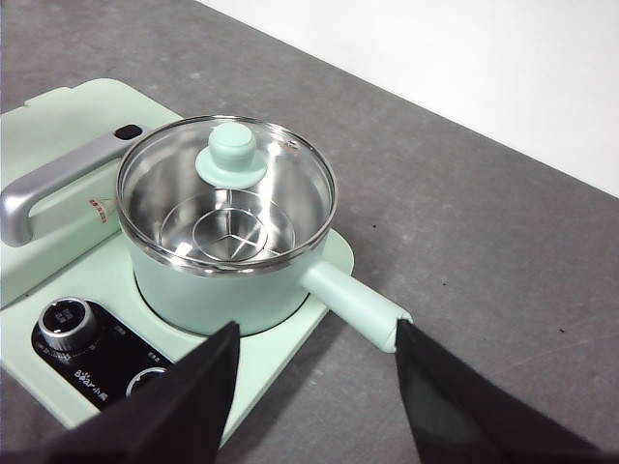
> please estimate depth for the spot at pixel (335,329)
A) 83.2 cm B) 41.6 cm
B)
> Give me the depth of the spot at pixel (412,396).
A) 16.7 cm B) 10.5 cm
B)
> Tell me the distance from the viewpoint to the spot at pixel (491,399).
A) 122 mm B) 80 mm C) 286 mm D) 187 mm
B)
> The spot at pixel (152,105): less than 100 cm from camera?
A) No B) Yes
B)
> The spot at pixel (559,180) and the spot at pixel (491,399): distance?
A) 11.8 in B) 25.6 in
B)
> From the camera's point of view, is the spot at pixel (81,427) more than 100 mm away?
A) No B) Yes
A)
